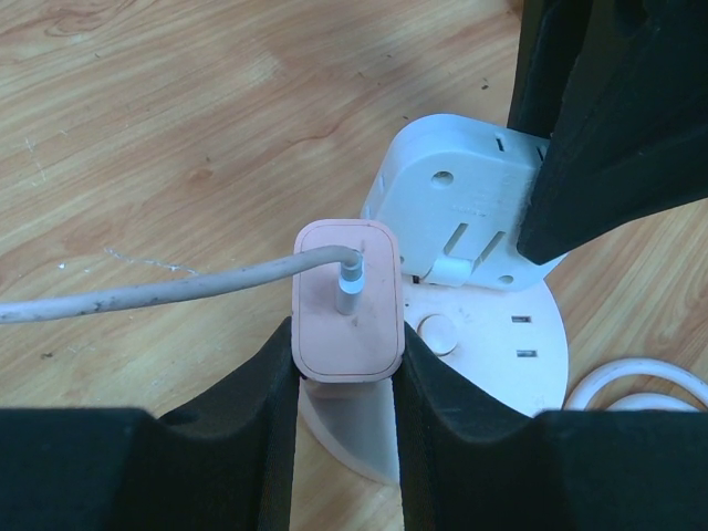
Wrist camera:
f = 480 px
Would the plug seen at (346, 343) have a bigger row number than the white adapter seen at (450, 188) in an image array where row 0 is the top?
Yes
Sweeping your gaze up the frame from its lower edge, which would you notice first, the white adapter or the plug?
The plug
